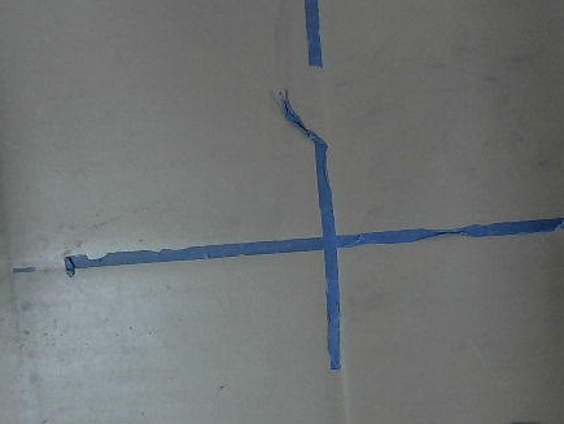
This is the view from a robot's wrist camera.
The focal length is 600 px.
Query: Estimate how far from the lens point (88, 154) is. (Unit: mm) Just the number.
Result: 464
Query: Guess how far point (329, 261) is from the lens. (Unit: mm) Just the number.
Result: 467
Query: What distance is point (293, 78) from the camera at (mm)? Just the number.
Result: 456
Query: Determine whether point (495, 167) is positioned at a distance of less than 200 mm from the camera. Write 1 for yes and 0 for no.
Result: 0
